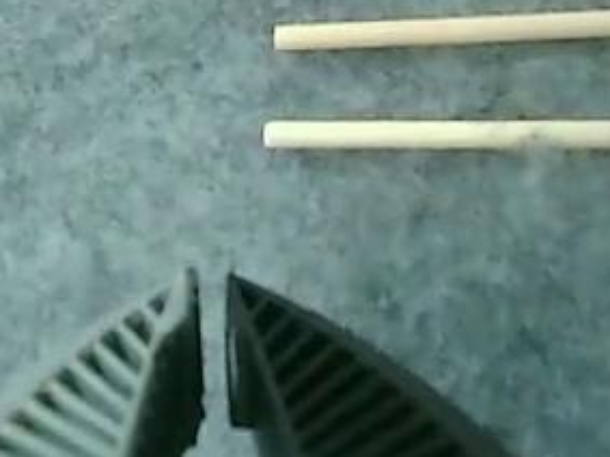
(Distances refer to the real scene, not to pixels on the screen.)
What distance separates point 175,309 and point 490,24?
0.109 m

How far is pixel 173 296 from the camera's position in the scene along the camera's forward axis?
123 millimetres

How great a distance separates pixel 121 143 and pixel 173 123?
0.012 metres

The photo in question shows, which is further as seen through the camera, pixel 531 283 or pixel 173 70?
pixel 173 70

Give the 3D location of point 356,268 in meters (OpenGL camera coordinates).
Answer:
(0.010, -0.007, -0.186)

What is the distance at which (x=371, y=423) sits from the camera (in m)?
0.101

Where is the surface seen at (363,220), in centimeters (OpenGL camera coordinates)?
(1.1, 0.1, -19.0)

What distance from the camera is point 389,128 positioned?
19.2 centimetres

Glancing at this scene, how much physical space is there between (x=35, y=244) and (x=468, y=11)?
0.103m

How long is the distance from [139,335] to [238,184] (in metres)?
0.083

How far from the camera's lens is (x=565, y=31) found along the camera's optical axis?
0.197m

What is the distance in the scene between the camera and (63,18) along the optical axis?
222 millimetres

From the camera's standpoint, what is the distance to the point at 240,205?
0.195 m

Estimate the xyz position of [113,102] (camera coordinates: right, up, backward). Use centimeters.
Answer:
(-4.2, 2.7, -21.0)

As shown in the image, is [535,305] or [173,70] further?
[173,70]

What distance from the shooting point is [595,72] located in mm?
195

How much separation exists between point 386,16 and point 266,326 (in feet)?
0.353

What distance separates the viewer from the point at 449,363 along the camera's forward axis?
0.176 m

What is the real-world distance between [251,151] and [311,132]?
0.014m

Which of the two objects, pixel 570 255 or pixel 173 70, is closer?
pixel 570 255

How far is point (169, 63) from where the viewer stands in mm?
212
